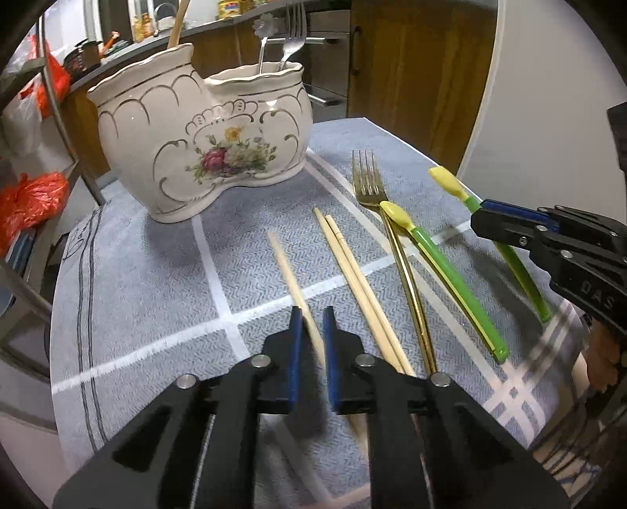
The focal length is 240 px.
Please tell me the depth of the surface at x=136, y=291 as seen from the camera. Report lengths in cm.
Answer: ~13.8 centimeters
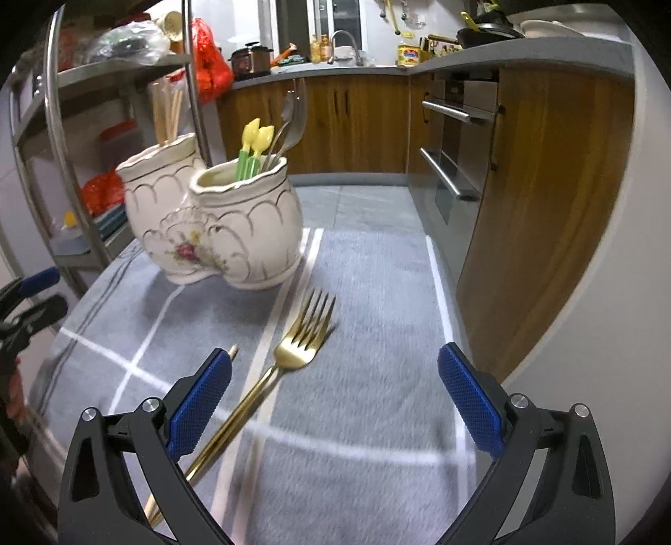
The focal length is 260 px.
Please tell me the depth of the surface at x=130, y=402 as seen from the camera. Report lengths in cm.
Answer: ~13.0 centimeters
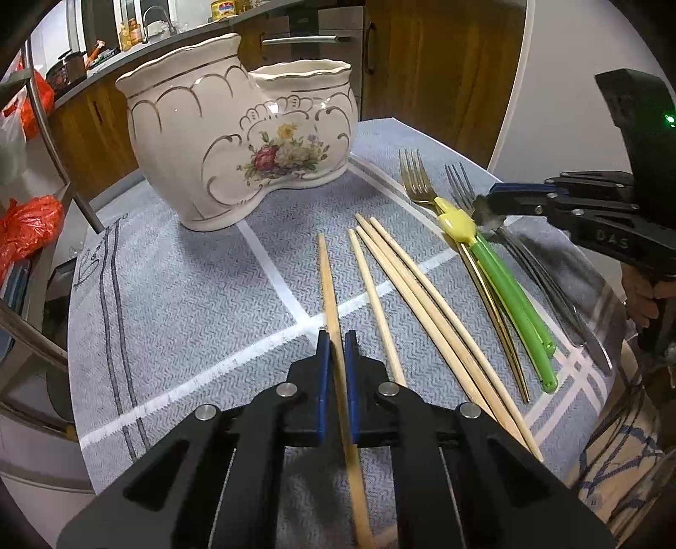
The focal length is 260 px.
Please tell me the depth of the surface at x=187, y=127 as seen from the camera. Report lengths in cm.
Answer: ~10.6 centimeters
